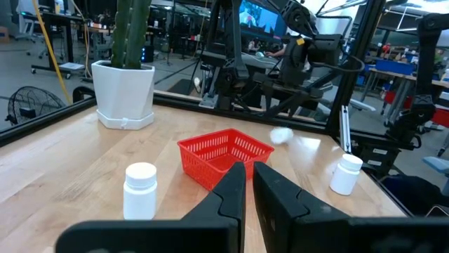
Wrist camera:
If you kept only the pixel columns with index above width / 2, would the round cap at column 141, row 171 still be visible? no
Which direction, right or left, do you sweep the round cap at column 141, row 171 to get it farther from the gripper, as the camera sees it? left
